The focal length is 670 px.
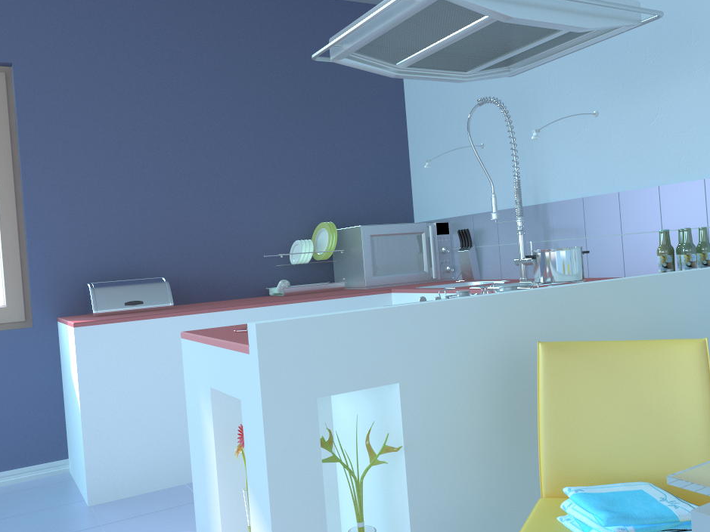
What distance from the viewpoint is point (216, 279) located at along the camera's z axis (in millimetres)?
3631

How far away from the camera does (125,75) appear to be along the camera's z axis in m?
3.42

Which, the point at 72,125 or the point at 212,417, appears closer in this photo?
the point at 212,417

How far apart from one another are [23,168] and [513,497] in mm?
2674

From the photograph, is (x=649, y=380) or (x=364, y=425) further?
(x=364, y=425)

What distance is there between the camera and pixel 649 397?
1.41 metres

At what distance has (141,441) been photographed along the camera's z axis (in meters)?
2.83

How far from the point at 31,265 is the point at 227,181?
108cm

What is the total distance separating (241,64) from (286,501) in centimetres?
287

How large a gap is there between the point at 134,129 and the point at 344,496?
2348 mm

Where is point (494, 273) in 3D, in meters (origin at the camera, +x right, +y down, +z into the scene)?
(0.76, 0.04, 3.65)

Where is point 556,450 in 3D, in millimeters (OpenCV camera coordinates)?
(436, 399, 1459)

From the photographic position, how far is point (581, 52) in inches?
120

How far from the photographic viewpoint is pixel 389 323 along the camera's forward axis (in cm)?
157

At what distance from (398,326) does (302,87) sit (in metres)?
2.66

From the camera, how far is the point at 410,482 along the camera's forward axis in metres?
1.59

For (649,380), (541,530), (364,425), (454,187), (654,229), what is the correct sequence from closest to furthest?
1. (541,530)
2. (649,380)
3. (364,425)
4. (654,229)
5. (454,187)

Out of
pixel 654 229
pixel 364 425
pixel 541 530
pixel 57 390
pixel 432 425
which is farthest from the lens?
pixel 57 390

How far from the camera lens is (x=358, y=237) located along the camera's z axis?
145 inches

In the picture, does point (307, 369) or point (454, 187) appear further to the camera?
point (454, 187)

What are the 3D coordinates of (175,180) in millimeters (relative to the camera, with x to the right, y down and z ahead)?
(-949, -450, 3536)

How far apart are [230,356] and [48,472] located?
2.14m

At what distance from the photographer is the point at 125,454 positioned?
280cm
